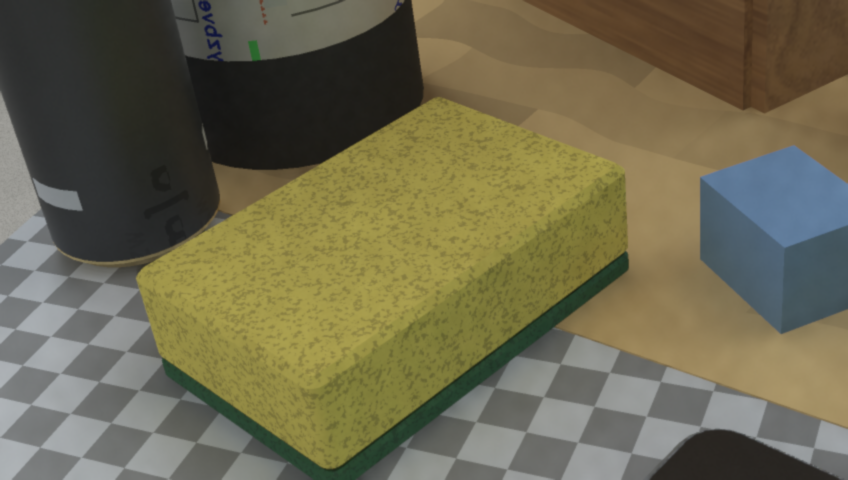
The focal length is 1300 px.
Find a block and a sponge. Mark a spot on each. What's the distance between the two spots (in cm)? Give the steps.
Block: at (778, 236), depth ≈ 31.6 cm
Sponge: at (386, 283), depth ≈ 30.8 cm
Offset in the image plane ≈ 9.6 cm
Depth offset = 31.6 − 30.8 = 0.8 cm
Total distance = √(offset in the image plane² + depth offset²) = √(9.6² + 0.8²) = 9.6 cm
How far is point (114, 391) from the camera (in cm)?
34.3
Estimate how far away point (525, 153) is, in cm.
34.9
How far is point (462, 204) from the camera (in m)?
0.33
